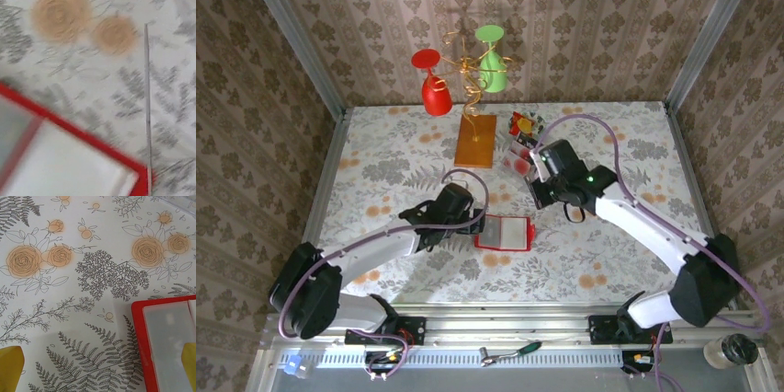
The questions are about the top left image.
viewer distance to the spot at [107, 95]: 26.9 centimeters
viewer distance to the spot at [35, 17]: 28.8 centimeters
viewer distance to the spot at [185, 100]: 25.8 centimeters
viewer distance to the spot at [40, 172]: 27.0 centimeters
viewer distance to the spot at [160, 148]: 25.7 centimeters
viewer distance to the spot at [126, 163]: 25.9 centimeters
